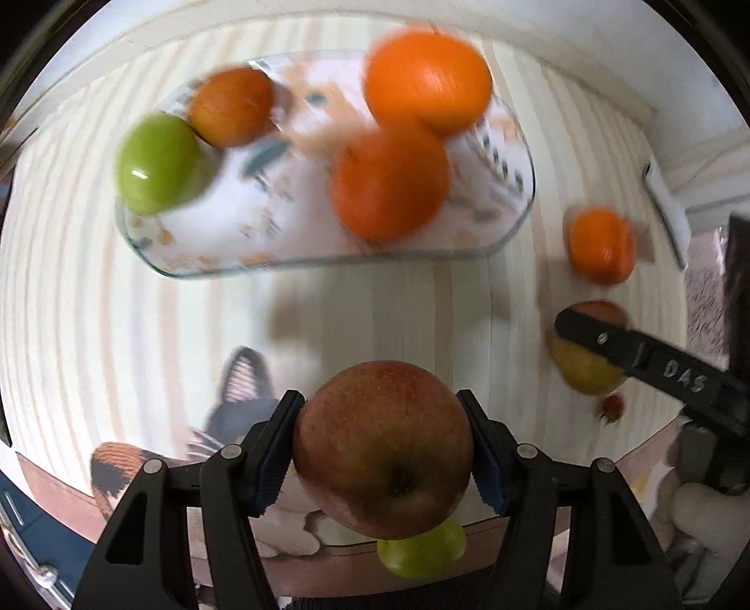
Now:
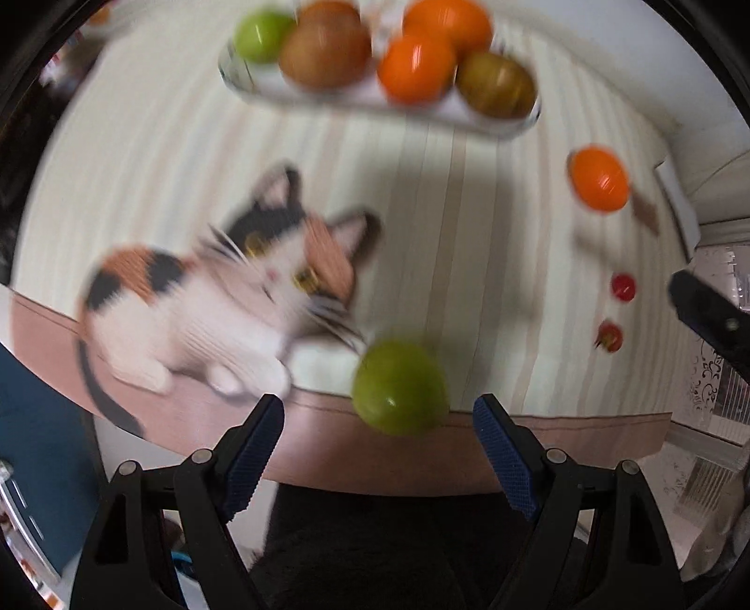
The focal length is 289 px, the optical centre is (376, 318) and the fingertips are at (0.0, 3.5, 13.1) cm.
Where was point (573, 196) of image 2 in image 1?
[573, 272]
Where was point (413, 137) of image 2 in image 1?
[383, 278]
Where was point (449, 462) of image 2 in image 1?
[471, 556]
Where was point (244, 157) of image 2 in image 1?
[192, 345]
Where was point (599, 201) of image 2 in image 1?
[603, 275]
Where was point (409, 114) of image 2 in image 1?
[377, 254]
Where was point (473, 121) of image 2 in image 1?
[460, 241]
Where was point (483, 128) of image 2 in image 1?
[472, 245]
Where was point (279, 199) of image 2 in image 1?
[247, 390]
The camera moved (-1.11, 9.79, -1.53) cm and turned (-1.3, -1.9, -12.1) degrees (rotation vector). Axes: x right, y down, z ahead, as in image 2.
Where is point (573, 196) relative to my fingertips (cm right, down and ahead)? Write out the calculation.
Match in image 1: (573, 272)
Lens distortion: too large to triangulate
Depth ≈ 18.7 cm
Right of the camera ≈ 16.7 cm
Down from the camera ≈ -10.3 cm
Offset = (right, down, depth) - fingertips = (16.7, -10.3, 18.7) - (0.0, 3.5, 13.1) = (16.7, -13.8, 5.6) cm
Between the fingers? no
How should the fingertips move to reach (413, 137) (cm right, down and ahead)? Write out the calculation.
Match in image 1: (383, 278)
Lens distortion: too large to triangulate
Depth ≈ 17.0 cm
Right of the camera ≈ 2.5 cm
Down from the camera ≈ -12.5 cm
Offset = (right, down, depth) - fingertips = (2.5, -12.5, 17.0) - (0.0, 3.5, 13.1) = (2.5, -16.0, 3.9) cm
Between the fingers? no
